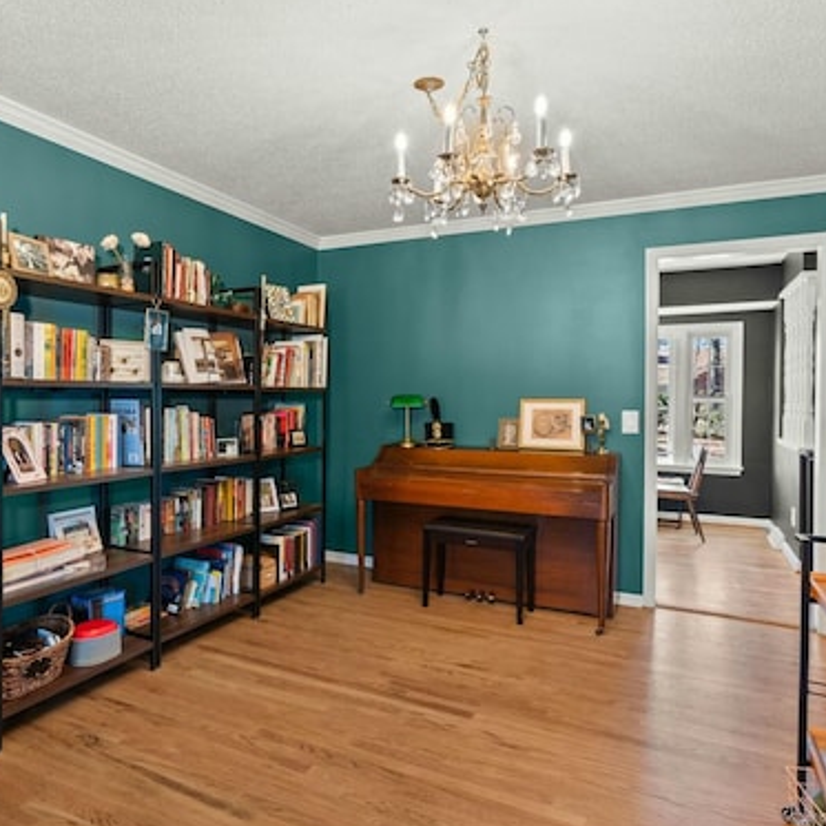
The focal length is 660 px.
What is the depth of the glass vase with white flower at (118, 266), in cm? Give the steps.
Opposite edges: (116, 234), (114, 287)
True size ~ 24.3 cm
Size in pixels = sqrt((116 - 114)**2 + (287 - 234)**2) = 53 px
Depth = focal length * true size / size in pixels = 660 * 24.3 / 53 = 302.6 cm
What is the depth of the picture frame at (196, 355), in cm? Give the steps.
Opposite edges: (188, 327), (202, 383)
True size ~ 30.7 cm
Size in pixels = sqrt((202 - 188)**2 + (383 - 327)**2) = 58 px
Depth = focal length * true size / size in pixels = 660 * 30.7 / 58 = 349.3 cm
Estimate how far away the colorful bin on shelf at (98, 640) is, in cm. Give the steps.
Opposite edges: (70, 644), (122, 644)
True size ~ 22.6 cm
Size in pixels = 122 - 70 = 52 px
Depth = focal length * true size / size in pixels = 660 * 22.6 / 52 = 286.8 cm
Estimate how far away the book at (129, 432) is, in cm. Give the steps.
Opposite edges: (128, 398), (133, 467)
True size ~ 32.6 cm
Size in pixels = sqrt((133 - 128)**2 + (467 - 398)**2) = 69 px
Depth = focal length * true size / size in pixels = 660 * 32.6 / 69 = 311.8 cm
